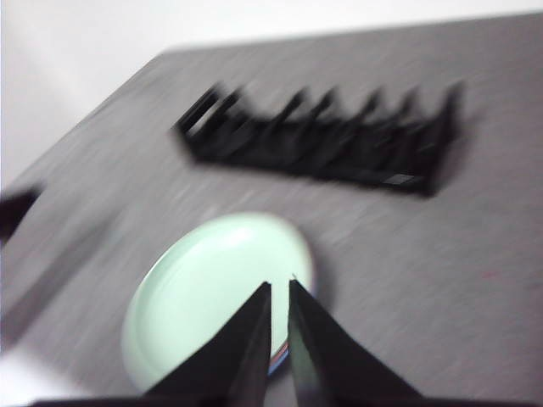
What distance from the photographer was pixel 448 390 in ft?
1.04

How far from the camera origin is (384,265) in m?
0.41

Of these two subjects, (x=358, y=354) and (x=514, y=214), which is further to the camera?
(x=514, y=214)

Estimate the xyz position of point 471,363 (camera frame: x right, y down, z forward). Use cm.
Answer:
(16.2, 13.6, 32.4)

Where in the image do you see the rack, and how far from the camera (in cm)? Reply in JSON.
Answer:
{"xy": [331, 140], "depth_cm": 55.2}

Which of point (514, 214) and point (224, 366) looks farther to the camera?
point (514, 214)

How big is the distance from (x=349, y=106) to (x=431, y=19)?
0.28 meters

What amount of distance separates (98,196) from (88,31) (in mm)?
851

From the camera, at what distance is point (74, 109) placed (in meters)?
1.58

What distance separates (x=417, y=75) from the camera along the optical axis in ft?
2.10

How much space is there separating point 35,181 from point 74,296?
39.8cm

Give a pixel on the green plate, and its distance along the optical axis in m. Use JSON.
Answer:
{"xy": [213, 289], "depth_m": 0.453}

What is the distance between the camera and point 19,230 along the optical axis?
69.4 cm

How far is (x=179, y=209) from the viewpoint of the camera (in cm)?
59.1

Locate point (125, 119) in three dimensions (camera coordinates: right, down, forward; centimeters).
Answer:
(-35.2, -19.0, 88.3)

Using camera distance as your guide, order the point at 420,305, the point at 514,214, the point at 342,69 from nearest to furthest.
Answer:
1. the point at 420,305
2. the point at 514,214
3. the point at 342,69

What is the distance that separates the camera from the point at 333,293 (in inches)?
16.15

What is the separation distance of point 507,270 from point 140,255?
1.488ft

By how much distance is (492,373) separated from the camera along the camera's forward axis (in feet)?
1.03
